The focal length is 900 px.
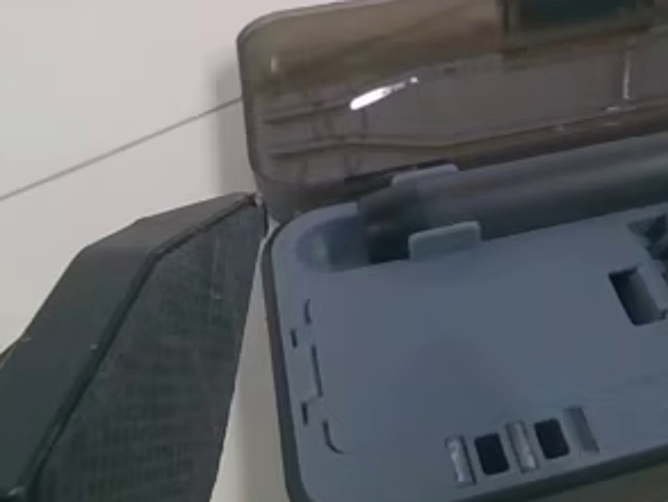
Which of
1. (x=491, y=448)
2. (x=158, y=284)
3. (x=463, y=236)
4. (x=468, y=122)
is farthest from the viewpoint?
(x=468, y=122)

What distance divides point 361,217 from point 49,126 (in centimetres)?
11.3

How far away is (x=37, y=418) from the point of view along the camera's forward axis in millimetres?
67

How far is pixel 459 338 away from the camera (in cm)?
17.9

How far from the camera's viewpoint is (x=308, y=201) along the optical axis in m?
0.220

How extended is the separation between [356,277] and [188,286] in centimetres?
11.1

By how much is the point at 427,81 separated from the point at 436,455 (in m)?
0.123

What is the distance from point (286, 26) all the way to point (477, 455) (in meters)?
0.153

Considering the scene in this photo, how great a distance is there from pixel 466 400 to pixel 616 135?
80mm

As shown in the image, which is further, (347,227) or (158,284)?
(347,227)

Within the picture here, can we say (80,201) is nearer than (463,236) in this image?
No

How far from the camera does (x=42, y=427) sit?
2.59 inches

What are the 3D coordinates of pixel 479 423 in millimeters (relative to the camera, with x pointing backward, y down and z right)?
(-164, 31, 26)

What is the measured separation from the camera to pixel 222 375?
94mm

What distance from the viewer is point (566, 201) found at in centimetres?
19.7

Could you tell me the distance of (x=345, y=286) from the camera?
192 mm

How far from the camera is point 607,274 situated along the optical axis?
18.4cm

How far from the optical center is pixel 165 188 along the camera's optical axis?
243 millimetres

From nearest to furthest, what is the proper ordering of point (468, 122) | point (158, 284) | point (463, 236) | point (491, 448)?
point (158, 284) < point (491, 448) < point (463, 236) < point (468, 122)

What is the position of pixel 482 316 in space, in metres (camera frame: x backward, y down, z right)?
(-0.182, 0.013, 0.030)

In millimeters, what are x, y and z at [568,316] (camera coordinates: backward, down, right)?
(-178, 13, 46)

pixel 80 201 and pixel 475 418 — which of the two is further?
pixel 80 201

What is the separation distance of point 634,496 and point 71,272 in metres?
0.114
